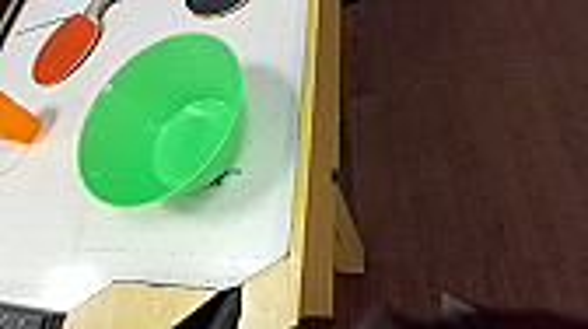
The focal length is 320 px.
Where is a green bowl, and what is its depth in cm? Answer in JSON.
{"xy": [162, 117], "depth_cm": 41.7}
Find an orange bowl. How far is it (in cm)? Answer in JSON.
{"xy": [15, 117], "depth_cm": 49.5}
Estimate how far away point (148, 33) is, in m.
0.528
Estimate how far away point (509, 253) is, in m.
0.862
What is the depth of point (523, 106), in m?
1.005
